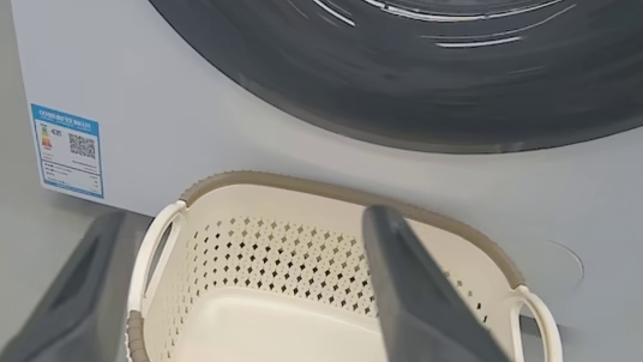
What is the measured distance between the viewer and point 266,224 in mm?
478

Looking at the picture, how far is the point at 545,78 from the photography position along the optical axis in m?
0.364

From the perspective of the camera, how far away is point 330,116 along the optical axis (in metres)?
0.387

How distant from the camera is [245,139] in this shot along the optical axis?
45.0cm

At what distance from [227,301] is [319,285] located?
0.264ft

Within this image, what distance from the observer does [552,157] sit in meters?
0.424

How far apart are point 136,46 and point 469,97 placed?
22.8 cm

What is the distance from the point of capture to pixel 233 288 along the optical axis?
50.7 centimetres

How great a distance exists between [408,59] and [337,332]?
0.843 feet

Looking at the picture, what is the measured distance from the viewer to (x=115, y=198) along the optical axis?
1.710 feet

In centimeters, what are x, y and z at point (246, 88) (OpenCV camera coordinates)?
(-5.0, -6.3, 39.3)

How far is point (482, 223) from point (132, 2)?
1.021ft

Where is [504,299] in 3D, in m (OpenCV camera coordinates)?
(0.129, 0.084, 0.439)

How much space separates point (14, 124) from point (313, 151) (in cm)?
31.9

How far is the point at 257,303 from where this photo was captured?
511mm

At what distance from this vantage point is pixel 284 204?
0.465m

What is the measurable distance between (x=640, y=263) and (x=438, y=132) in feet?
0.735

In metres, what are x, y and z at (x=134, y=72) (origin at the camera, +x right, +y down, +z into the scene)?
(-0.137, -0.080, 0.420)
